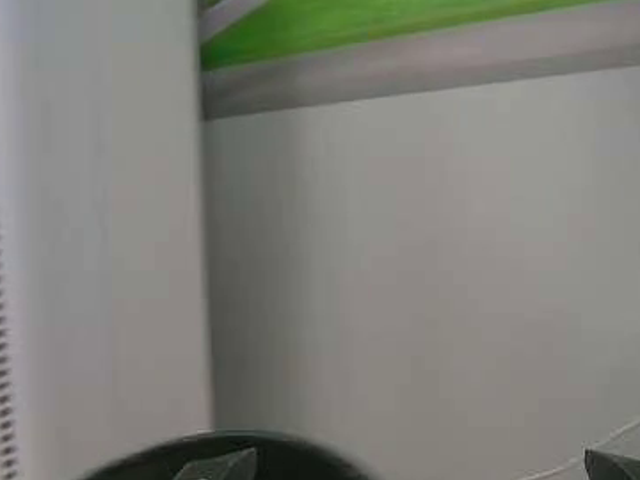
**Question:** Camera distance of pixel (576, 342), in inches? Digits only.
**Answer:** 35.9

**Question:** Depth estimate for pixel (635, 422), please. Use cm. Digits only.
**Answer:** 86.7

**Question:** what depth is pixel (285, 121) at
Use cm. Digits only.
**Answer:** 118.4

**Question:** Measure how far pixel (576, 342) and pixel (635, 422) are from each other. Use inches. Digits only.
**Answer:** 5.1

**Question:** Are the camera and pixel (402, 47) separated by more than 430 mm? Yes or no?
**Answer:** yes

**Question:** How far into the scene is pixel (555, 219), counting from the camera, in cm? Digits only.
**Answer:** 92.5

